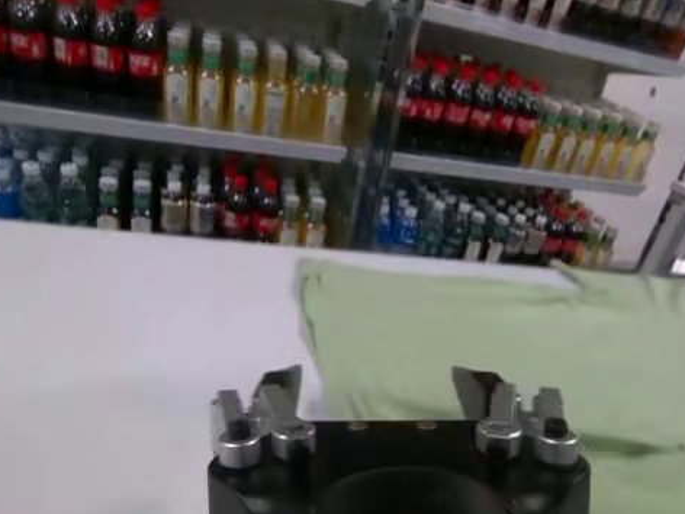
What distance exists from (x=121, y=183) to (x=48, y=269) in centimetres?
83.8

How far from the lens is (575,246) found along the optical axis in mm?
1483

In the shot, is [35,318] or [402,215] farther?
[402,215]

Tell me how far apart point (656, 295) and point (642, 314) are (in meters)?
0.071

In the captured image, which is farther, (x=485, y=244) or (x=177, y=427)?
(x=485, y=244)

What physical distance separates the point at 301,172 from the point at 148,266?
3.267 ft

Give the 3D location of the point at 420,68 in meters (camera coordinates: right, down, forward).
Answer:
(0.192, -0.461, 1.175)

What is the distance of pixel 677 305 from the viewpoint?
1.822 ft

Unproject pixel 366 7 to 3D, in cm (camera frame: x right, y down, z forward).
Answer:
(5.6, -57.1, 110.0)

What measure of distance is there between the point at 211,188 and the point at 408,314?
90.2cm

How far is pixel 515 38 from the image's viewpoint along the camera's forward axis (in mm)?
1181

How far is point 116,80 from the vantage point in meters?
1.025

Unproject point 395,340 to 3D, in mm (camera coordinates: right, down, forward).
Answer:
(44, 69, 394)

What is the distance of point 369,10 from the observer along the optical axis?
1097 millimetres

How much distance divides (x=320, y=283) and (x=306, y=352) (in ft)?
0.315

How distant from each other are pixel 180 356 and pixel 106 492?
106mm

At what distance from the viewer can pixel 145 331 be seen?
34.6cm

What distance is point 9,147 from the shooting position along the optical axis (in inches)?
45.72

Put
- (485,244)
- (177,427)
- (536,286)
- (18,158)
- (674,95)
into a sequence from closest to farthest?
(177,427), (536,286), (18,158), (485,244), (674,95)

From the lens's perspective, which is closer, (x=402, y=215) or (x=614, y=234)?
(x=402, y=215)

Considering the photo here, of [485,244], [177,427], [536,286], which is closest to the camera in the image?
[177,427]

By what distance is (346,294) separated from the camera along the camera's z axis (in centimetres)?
43.9

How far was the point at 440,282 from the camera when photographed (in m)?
0.491
